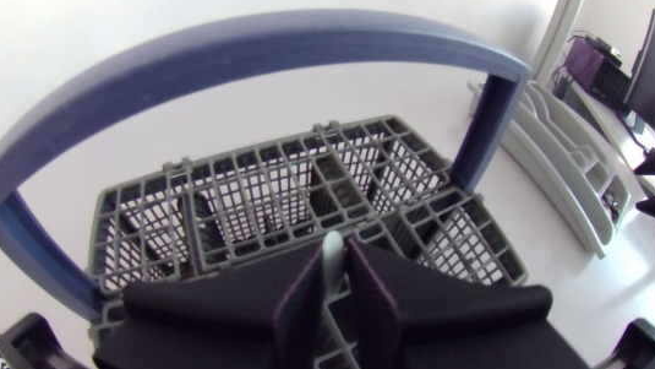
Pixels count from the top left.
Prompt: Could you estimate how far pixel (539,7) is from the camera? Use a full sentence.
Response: Relative to the camera, pixel (539,7) sits at a depth of 28 inches.

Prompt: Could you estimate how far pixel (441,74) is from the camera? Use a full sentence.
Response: Relative to the camera, pixel (441,74) sits at a depth of 21 inches.

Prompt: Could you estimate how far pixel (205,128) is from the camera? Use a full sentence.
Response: Relative to the camera, pixel (205,128) sits at a depth of 14 inches.

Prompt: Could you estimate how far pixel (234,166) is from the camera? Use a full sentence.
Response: Relative to the camera, pixel (234,166) sits at a depth of 6 inches.

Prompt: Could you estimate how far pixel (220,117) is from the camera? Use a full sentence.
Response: Relative to the camera, pixel (220,117) sits at a depth of 14 inches.

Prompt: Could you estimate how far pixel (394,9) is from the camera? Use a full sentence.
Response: Relative to the camera, pixel (394,9) sits at a depth of 21 inches.

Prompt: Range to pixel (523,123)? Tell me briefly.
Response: The scene depth at pixel (523,123) is 15 inches.

